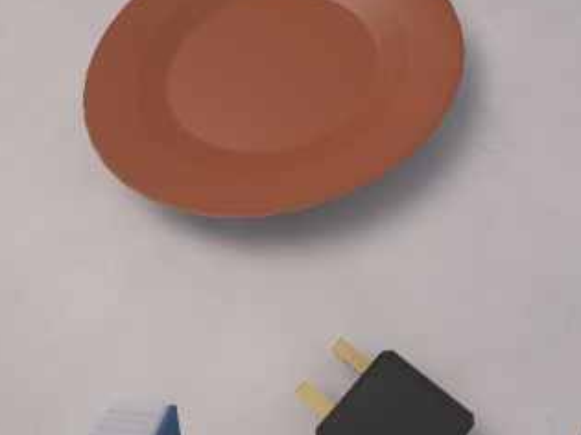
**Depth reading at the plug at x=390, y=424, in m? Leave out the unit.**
0.177

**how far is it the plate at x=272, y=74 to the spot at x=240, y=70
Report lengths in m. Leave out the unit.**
0.018

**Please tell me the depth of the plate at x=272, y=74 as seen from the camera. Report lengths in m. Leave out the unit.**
0.277

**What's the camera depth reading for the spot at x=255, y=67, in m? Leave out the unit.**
0.281

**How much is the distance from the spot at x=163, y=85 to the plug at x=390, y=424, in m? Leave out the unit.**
0.211

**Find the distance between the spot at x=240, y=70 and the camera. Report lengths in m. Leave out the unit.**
0.281

